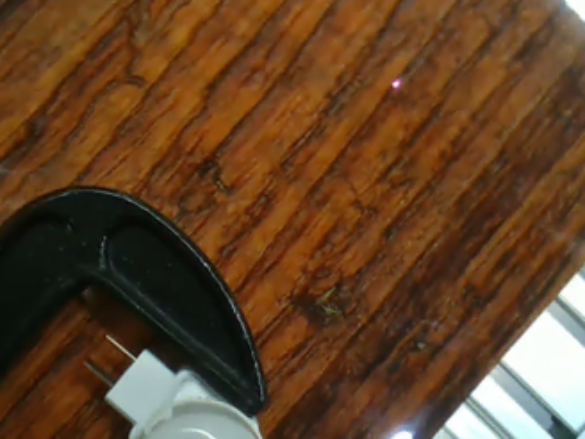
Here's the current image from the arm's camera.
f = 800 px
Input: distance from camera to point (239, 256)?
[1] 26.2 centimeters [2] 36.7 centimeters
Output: [2]
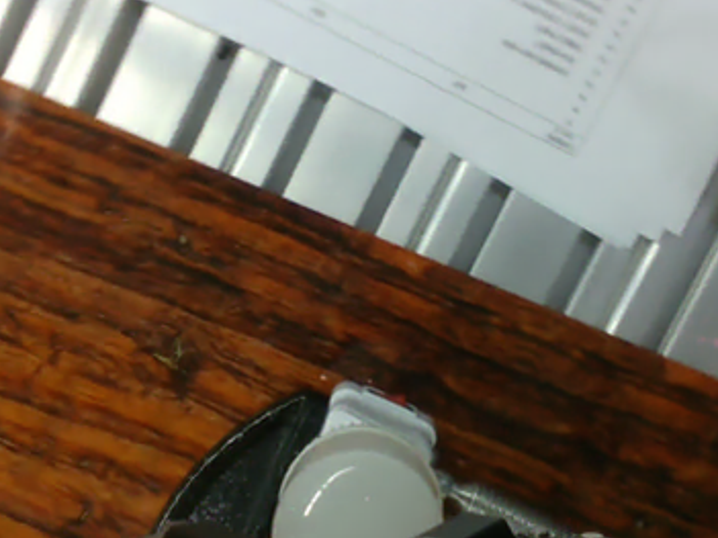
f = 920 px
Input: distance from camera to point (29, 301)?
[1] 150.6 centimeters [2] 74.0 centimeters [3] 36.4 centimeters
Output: [3]
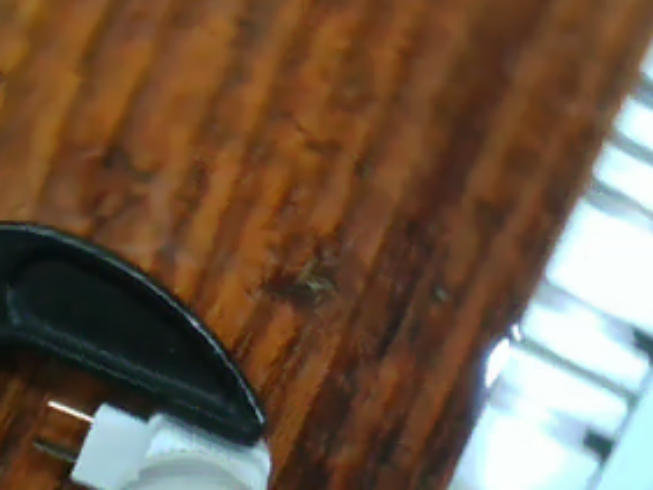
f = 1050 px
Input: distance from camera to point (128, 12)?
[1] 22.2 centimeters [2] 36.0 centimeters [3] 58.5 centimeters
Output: [2]
